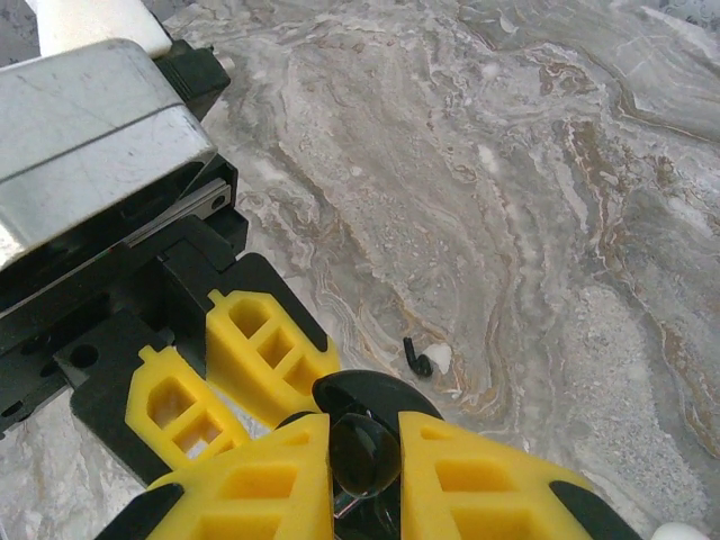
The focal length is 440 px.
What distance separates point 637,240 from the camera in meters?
0.326

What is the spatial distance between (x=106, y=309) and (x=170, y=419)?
1.35 inches

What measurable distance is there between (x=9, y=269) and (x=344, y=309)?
0.880 feet

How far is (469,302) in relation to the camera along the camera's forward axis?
1.054 ft

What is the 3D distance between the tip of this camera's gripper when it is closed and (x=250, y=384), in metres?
0.052

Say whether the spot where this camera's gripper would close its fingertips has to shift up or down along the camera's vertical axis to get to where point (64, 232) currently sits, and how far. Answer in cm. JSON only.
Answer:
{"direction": "up", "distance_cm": 4.1}

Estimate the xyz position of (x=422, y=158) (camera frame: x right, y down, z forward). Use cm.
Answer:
(5.4, -9.9, 38.8)

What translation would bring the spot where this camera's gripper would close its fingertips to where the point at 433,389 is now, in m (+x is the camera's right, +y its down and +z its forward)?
(0.048, 0.045, 0.203)

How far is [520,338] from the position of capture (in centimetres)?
30.5

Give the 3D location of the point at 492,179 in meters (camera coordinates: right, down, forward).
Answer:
(0.110, -0.076, 0.368)

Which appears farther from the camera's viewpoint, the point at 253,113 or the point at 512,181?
the point at 253,113

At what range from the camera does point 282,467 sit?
0.071 m

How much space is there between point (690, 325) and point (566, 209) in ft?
0.382

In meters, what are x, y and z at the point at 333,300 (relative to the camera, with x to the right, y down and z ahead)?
(-0.021, 0.023, 0.336)

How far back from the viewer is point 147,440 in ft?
0.345

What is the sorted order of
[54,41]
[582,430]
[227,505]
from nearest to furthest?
[227,505] < [54,41] < [582,430]

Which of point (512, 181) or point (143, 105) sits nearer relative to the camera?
point (143, 105)

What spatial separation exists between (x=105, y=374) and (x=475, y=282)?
267 mm

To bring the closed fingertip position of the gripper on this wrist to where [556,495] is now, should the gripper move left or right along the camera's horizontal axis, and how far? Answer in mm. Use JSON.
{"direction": "right", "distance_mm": 25}

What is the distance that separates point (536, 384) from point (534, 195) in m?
0.154

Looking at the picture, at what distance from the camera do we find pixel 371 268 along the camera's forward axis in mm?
345

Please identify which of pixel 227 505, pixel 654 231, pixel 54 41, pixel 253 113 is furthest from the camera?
pixel 253 113

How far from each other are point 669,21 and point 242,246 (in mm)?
488

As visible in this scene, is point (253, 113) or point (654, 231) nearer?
point (654, 231)

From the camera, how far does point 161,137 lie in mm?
71

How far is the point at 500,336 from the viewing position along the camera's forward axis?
306 mm

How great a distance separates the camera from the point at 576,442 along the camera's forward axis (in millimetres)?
270
